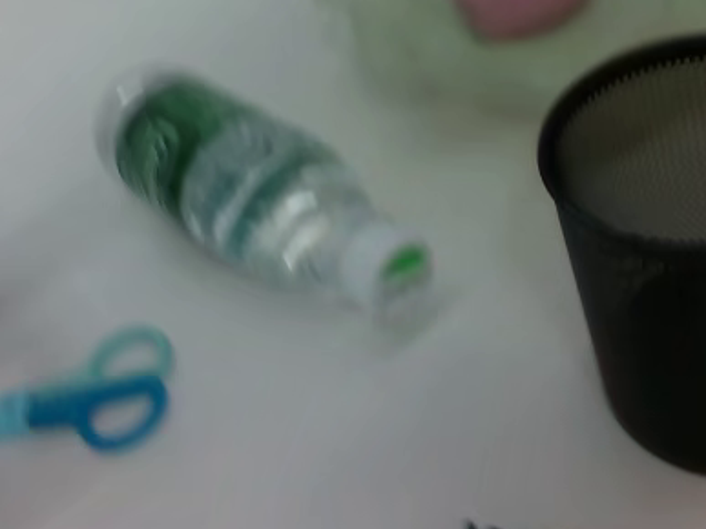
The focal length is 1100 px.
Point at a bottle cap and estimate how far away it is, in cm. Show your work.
Position in the image: (384, 269)
Edge pixels: (347, 248), (422, 291)
Apparent size = √((422 - 347)² + (291 - 248)²) = 86 px
True size ≈ 3.1 cm
Distance = focal length × true size / apparent size = 1100 × 3.1 / 86 = 39.7 cm
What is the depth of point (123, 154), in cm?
46.7
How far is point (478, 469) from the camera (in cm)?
35.1
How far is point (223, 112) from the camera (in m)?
0.45
